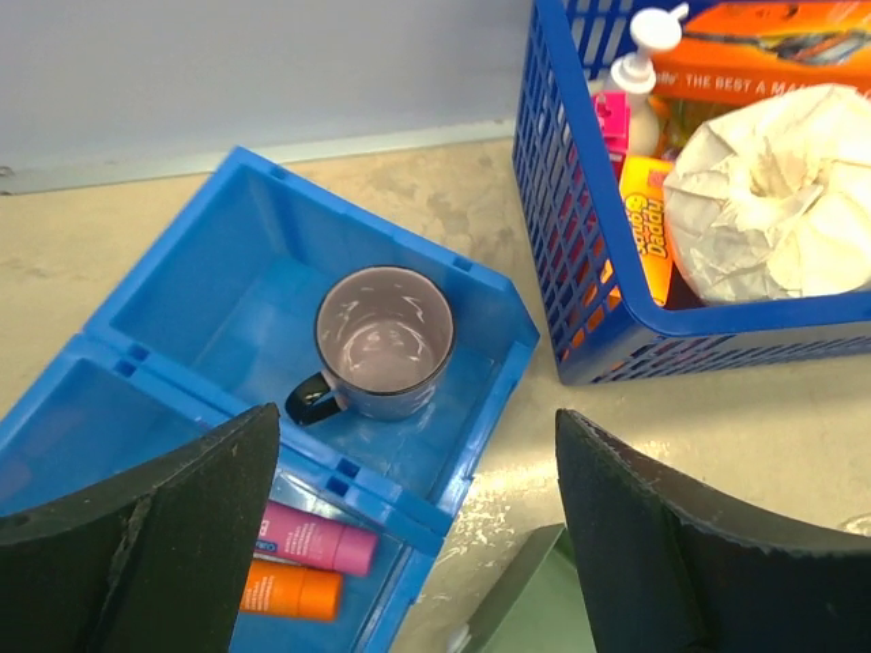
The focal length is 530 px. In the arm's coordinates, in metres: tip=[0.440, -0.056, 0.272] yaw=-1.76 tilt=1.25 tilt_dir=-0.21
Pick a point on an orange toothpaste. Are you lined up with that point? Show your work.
Orange toothpaste: at (279, 591)
Going straight down, the gripper lands at: (410, 487)
Error right in the picture ≈ -0.079 m
Error up in the picture ≈ -0.054 m
Picture right, in the arm's axes = (cos(yaw), sin(yaw)) = (cos(-1.76), sin(-1.76)) = (-0.188, -0.982)
Picture up, in the arm's axes = (-sin(yaw), cos(yaw)) = (0.982, -0.188)
Move = error right * picture right + error up * picture up = -0.079 * (-0.188, -0.982) + (-0.054) * (0.982, -0.188) = (-0.038, 0.088) m
Target = tip + move = (0.440, -0.056) + (-0.038, 0.088) = (0.402, 0.032) m
Distance to move = sqrt((-0.038)^2 + 0.088^2) = 0.096 m
Lined up (within 0.02 m)? 0.096 >= 0.02, so no
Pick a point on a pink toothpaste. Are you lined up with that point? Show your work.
Pink toothpaste: at (297, 536)
Going straight down, the gripper lands at: (410, 487)
Error right in the picture ≈ -0.071 m
Error up in the picture ≈ -0.022 m
Picture right, in the arm's axes = (cos(yaw), sin(yaw)) = (cos(-1.76), sin(-1.76)) = (-0.188, -0.982)
Picture up, in the arm's axes = (-sin(yaw), cos(yaw)) = (0.982, -0.188)
Move = error right * picture right + error up * picture up = -0.071 * (-0.188, -0.982) + (-0.022) * (0.982, -0.188) = (-0.008, 0.074) m
Target = tip + move = (0.440, -0.056) + (-0.008, 0.074) = (0.432, 0.018) m
Distance to move = sqrt((-0.008)^2 + 0.074^2) = 0.074 m
Lined up (within 0.02 m)? 0.074 >= 0.02, so no
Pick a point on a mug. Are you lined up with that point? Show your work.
Mug: at (385, 333)
Going straight down, the gripper lands at: (410, 487)
Error right in the picture ≈ -0.021 m
Error up in the picture ≈ 0.124 m
Picture right, in the arm's axes = (cos(yaw), sin(yaw)) = (cos(-1.76), sin(-1.76)) = (-0.188, -0.982)
Picture up, in the arm's axes = (-sin(yaw), cos(yaw)) = (0.982, -0.188)
Move = error right * picture right + error up * picture up = -0.021 * (-0.188, -0.982) + 0.124 * (0.982, -0.188) = (0.126, -0.003) m
Target = tip + move = (0.440, -0.056) + (0.126, -0.003) = (0.566, -0.059) m
Distance to move = sqrt(0.126^2 + (-0.003)^2) = 0.126 m
Lined up (within 0.02 m)? 0.126 >= 0.02, so no
